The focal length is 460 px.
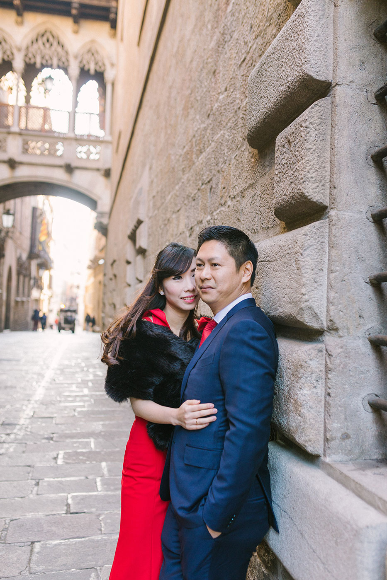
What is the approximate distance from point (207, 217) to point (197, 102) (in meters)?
1.04

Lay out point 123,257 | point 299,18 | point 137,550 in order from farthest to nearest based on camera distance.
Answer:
1. point 123,257
2. point 137,550
3. point 299,18

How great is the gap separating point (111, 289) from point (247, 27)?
1256 centimetres

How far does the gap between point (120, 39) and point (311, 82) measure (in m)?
15.4

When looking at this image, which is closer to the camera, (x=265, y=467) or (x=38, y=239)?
(x=265, y=467)

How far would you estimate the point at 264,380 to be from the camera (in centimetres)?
131

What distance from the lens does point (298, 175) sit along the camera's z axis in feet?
4.86

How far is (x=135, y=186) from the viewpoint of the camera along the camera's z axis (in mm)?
8375

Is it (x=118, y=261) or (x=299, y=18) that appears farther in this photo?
(x=118, y=261)

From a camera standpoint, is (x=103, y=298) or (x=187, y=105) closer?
(x=187, y=105)

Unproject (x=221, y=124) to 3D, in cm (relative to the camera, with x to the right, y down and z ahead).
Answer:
(17, -100, 279)

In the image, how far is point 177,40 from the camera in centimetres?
449

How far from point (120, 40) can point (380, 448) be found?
16.1m

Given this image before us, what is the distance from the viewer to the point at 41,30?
17.9 metres

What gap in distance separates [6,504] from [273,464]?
2.19 metres

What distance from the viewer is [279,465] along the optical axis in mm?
1582

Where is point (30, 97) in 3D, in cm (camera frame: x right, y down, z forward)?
(-768, -910, 2172)

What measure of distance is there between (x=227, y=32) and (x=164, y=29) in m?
3.15

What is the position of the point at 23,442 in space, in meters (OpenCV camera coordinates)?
(-1.59, 1.43, 4.30)

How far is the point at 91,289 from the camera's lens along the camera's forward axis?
40844mm

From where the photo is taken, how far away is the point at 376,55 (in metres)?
1.42

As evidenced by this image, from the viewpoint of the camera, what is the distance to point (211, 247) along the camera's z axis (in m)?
1.56

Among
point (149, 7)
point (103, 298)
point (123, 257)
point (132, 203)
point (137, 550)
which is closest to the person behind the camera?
point (137, 550)
